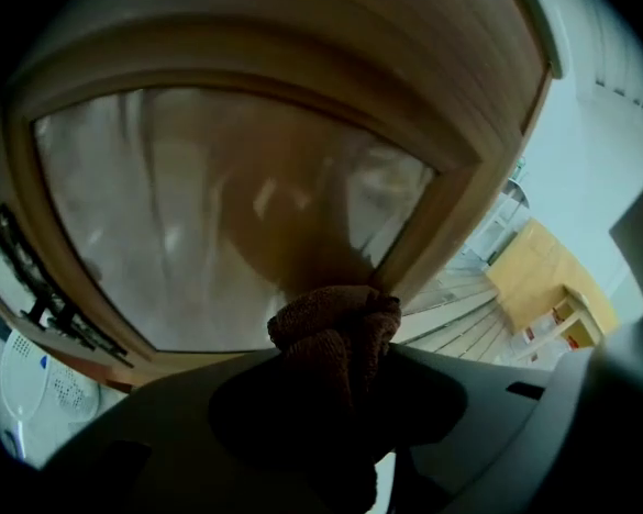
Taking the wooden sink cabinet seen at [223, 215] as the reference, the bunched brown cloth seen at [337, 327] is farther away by 4.4 centimeters.
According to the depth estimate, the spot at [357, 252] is 8.3 centimeters from the camera.
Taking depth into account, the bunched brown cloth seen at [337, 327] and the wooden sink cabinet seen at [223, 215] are 8.5 centimeters apart.
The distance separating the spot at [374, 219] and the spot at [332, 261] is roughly 2.8 centimeters.
